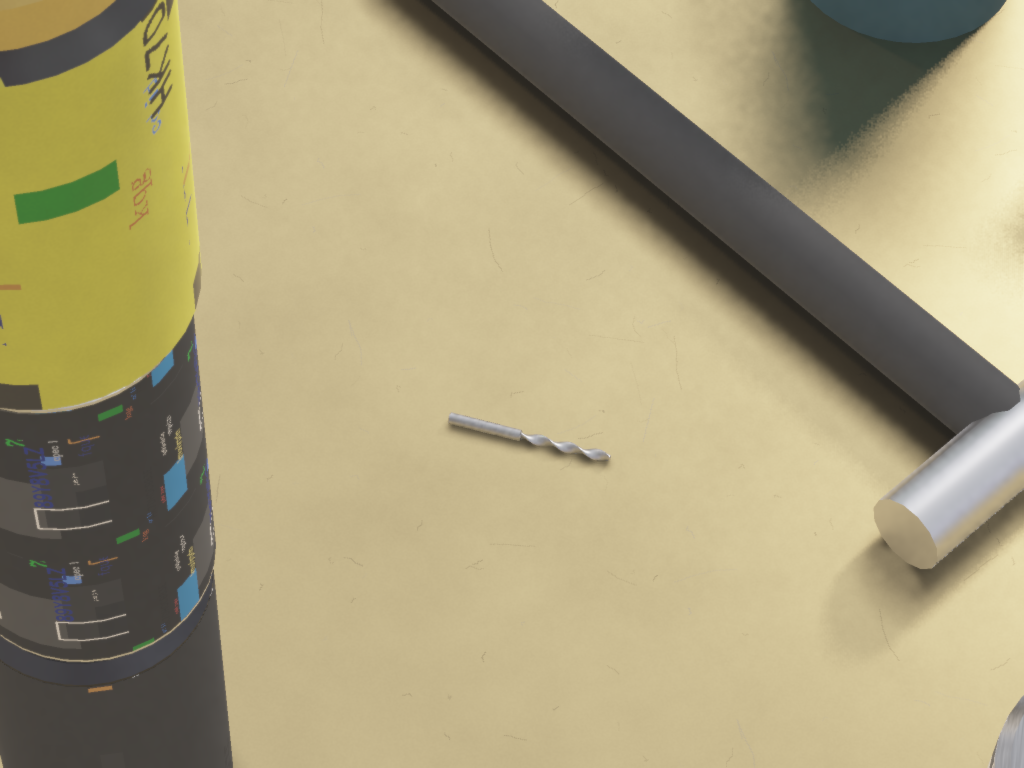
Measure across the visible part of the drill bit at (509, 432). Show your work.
Actual span ≈ 5.4 cm
Opposite edges: (448, 417), (610, 458)
Span in pixels = √((610 - 448)² + (458 - 417)²) = 167 px
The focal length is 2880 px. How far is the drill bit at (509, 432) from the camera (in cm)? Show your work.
Depth = focal length × actual span / span in pixels = 2880 × 5.4 / 167 = 93.1 cm
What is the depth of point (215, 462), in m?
0.924
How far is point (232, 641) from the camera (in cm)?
88.7
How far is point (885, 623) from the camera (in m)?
0.898
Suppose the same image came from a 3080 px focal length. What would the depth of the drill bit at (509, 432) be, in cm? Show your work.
Depth = focal length × actual span / span in pixels = 3080 × 5.4 / 167 = 99.6 cm
